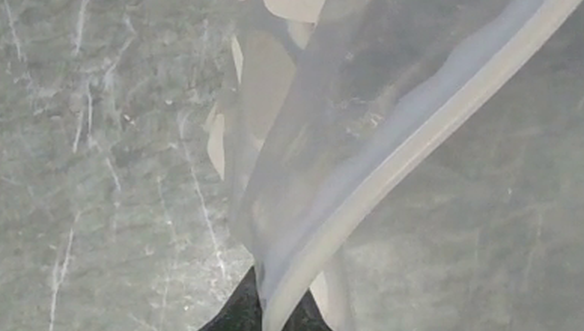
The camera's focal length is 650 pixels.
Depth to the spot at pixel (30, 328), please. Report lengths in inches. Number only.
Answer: 16.3
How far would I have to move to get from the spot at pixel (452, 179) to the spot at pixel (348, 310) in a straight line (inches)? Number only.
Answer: 3.8
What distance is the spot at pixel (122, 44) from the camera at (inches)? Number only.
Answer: 14.2
